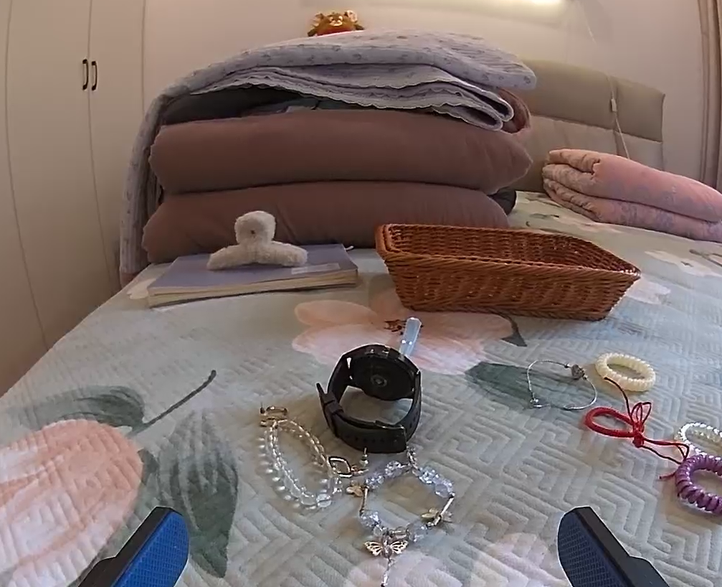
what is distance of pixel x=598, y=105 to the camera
166.0 cm
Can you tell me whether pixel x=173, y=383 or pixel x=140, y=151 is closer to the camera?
Pixel x=173, y=383
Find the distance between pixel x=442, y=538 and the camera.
18.3 cm
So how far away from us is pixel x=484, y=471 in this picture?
22.7 cm
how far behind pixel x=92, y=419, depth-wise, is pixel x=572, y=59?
147.1 cm
